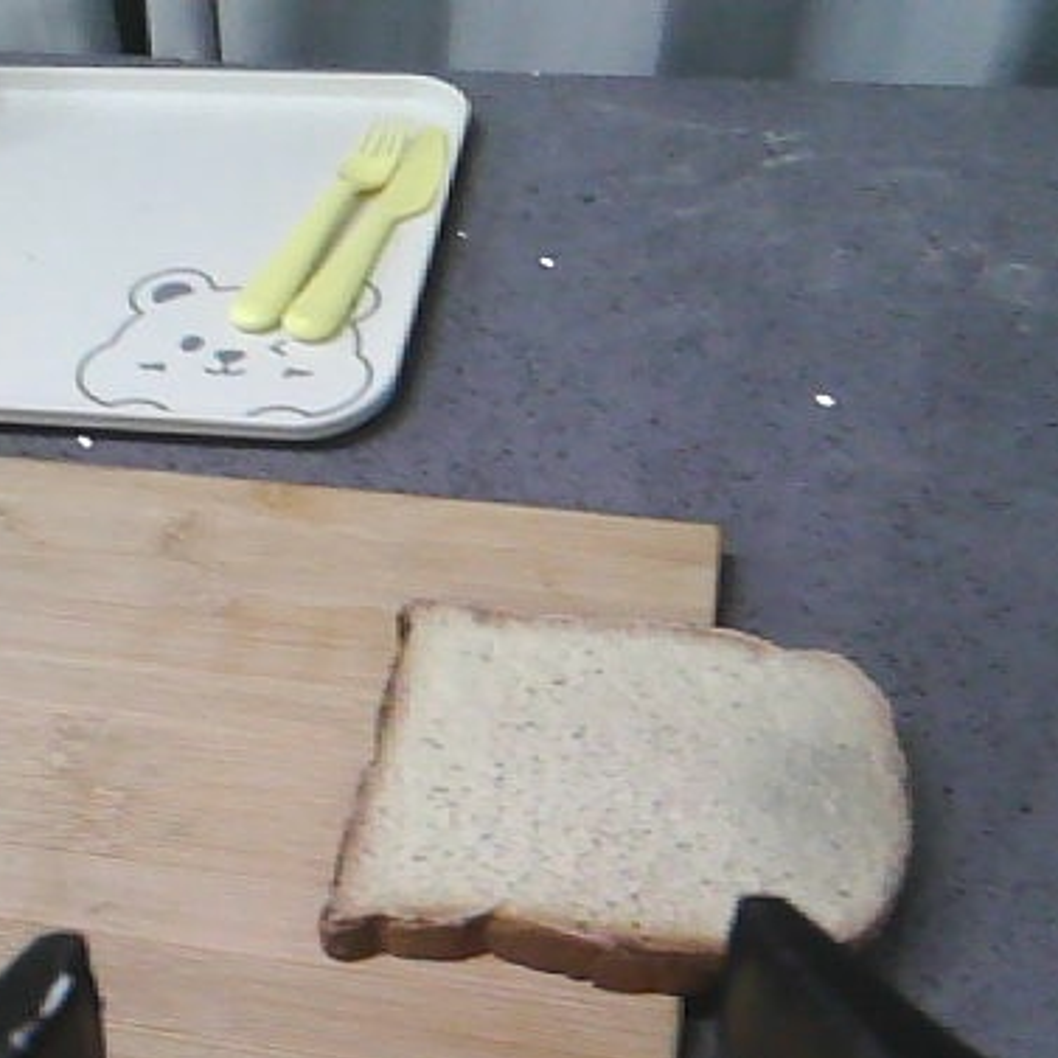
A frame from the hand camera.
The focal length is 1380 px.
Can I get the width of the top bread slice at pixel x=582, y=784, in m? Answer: Around 0.14 meters, I'd say.
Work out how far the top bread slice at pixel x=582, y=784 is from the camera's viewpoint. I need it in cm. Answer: Close to 36 centimeters.
